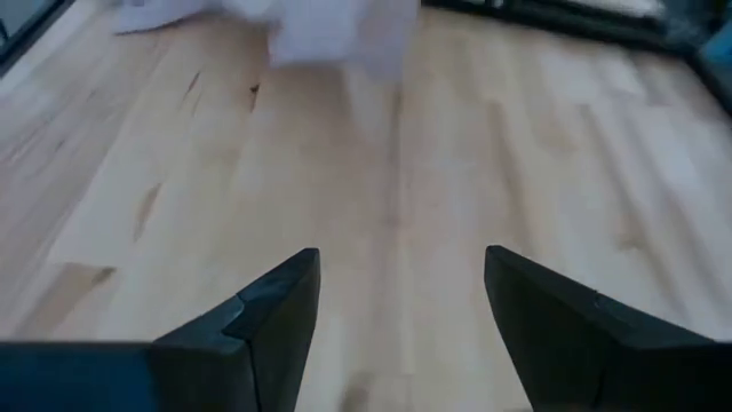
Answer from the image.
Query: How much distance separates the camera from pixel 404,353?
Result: 0.22 m
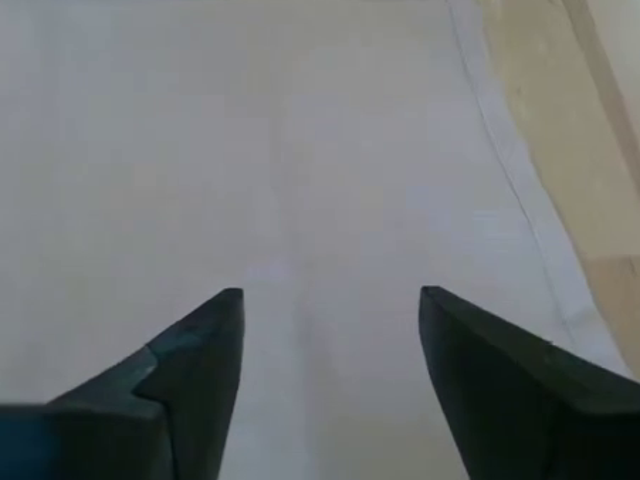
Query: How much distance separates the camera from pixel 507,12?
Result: 0.24 m
